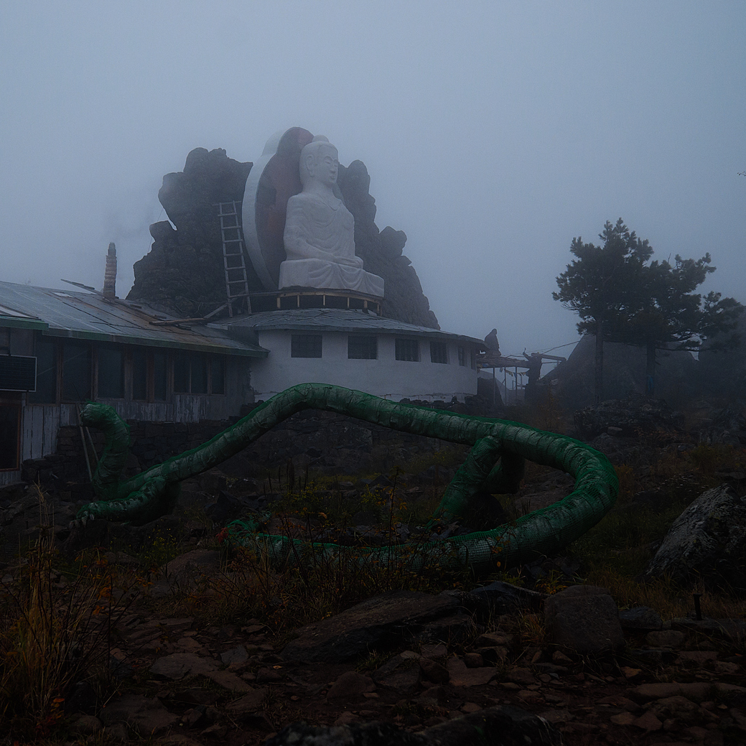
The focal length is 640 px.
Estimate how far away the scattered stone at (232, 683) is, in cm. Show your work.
Opposite edges: (208, 672), (252, 690)
True size ≈ 30.3 cm
Size in the image = √((252 − 208)² + (690 − 672)²) = 48 px
Distance from the camera = focal length × true size / size in the image = 640 × 30.3 / 48 = 404.0 cm
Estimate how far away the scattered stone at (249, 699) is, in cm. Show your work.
Opposite edges: (228, 711), (266, 689)
True size ≈ 26.0 cm
Size in the image = √((266 − 228)² + (711 − 689)²) = 44 px
Distance from the camera = focal length × true size / size in the image = 640 × 26.0 / 44 = 378.2 cm
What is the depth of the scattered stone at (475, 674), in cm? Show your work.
Opposite edges: (446, 663), (495, 676)
True size ≈ 30.5 cm
Size in the image = √((495 − 446)² + (676 − 663)²) = 51 px
Distance from the camera = focal length × true size / size in the image = 640 × 30.5 / 51 = 382.7 cm
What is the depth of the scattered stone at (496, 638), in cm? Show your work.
Opposite edges: (476, 639), (512, 638)
True size ≈ 24.4 cm
Size in the image = √((512 − 476)² + (639 − 638)²) = 36 px
Distance from the camera = focal length × true size / size in the image = 640 × 24.4 / 36 = 433.8 cm
